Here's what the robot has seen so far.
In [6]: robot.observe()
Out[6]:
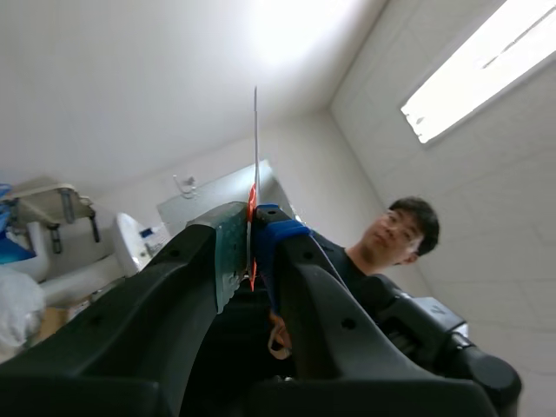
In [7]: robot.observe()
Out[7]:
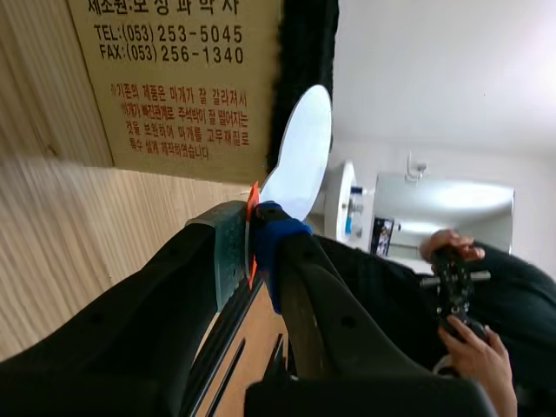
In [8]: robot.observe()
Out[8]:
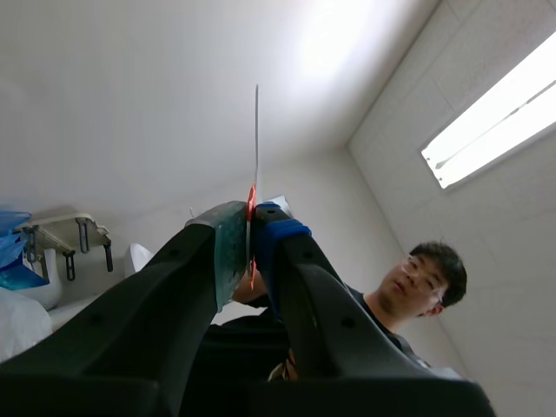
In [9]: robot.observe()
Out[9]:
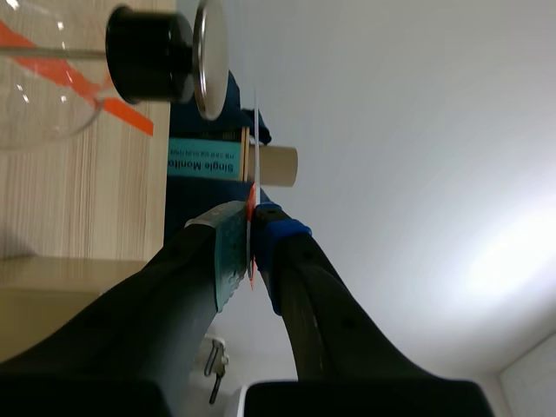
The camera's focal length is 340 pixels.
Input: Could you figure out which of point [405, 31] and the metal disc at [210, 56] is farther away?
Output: Point [405, 31]
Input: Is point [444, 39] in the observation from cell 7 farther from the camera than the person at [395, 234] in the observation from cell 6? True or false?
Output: True
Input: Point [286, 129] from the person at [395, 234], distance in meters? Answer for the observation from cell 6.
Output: 1.76 m
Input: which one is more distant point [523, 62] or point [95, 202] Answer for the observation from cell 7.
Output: Point [523, 62]
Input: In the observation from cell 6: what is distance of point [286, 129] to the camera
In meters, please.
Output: 2.54 m
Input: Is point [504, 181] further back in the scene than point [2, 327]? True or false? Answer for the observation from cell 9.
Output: True
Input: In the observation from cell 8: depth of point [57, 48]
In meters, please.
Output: 1.00 m
